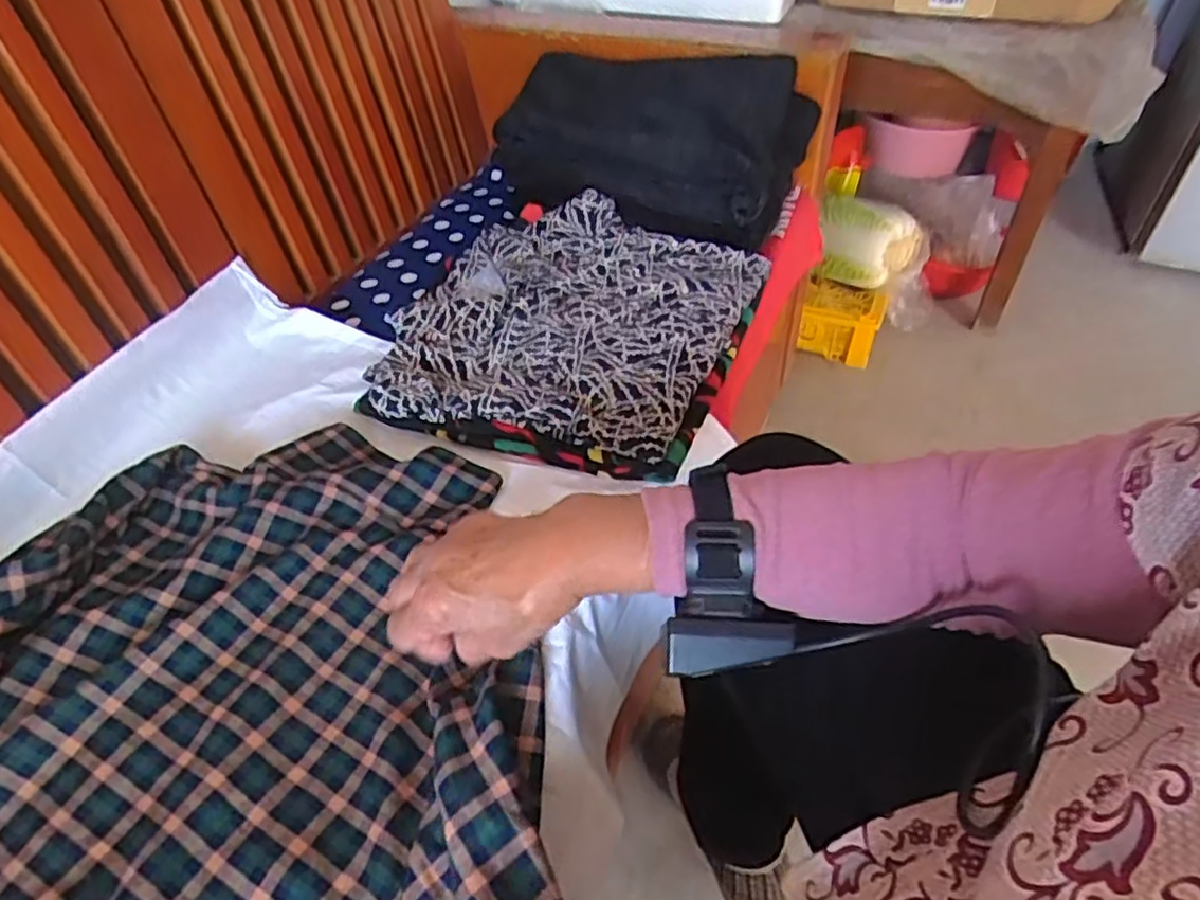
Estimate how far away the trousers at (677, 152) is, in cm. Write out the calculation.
Opposite edges: (512, 102), (804, 160)
Physical span: about 36.0 cm
Apparent span = sqrt((804 - 512)^2 + (160 - 102)^2) = 298 px
Focal length: about 740 px
Distance from the camera = focal length * physical span / apparent span = 740 * 36.0 / 298 = 89.4 cm
